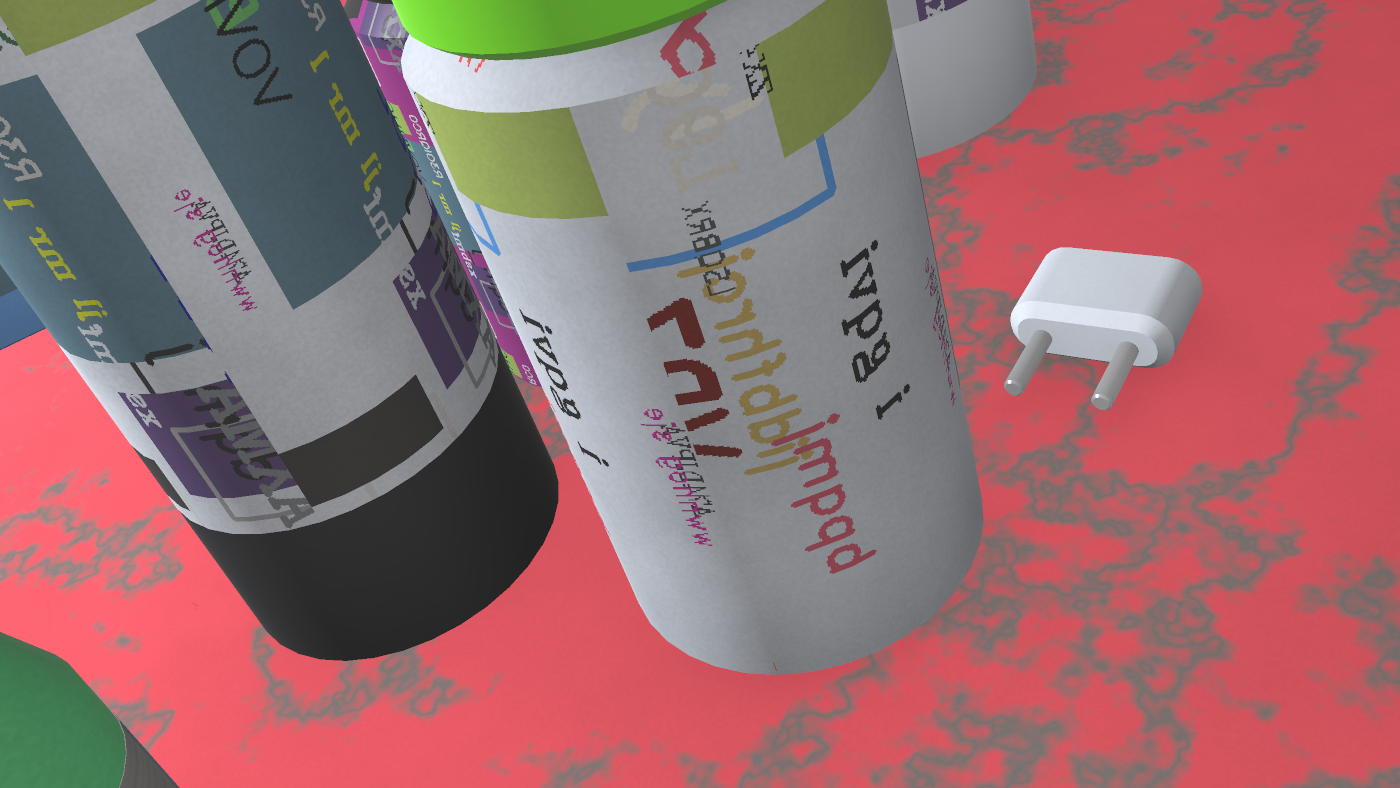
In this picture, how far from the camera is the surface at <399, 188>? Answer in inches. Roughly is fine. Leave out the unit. 10
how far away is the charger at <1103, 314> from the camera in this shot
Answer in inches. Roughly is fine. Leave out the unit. 11
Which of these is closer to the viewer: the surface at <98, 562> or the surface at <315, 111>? surface at <315, 111>
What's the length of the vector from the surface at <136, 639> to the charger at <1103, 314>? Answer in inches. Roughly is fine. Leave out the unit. 9
